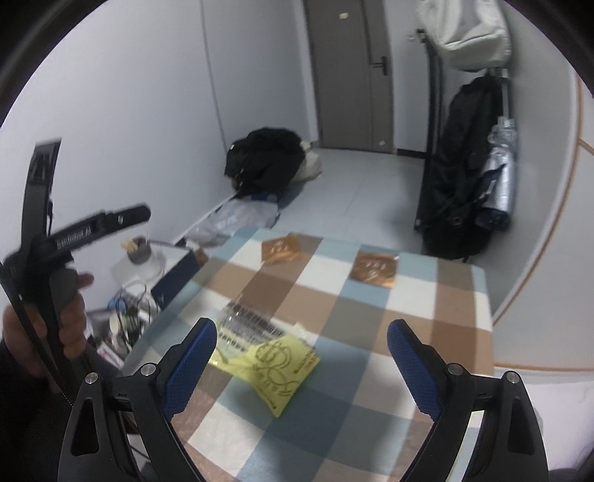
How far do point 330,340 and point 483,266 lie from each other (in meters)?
0.42

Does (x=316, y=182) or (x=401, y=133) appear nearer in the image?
(x=316, y=182)

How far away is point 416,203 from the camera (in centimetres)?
125.0

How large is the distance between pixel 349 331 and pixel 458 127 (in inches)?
15.94

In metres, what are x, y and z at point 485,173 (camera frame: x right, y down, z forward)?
(0.319, -0.145, 0.284)

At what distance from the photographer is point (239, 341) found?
0.22m

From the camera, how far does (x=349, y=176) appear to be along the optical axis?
163.0cm

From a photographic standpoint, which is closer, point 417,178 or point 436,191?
point 436,191

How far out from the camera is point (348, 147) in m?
2.27

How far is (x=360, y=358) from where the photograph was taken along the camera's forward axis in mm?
217

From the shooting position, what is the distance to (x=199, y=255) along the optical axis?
35.53 inches

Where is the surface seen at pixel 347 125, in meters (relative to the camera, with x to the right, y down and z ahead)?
(0.472, -1.391, 2.094)

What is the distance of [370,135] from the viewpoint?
6.778 feet

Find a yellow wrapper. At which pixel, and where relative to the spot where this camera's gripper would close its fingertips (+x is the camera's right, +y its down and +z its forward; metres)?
(277,366), offset (-0.026, 0.068, 0.070)

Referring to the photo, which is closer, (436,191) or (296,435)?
(296,435)

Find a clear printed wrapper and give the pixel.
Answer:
[247, 322]

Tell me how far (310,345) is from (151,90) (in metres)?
1.18

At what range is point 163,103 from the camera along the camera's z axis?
29.24 inches

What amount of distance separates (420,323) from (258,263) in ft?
0.79
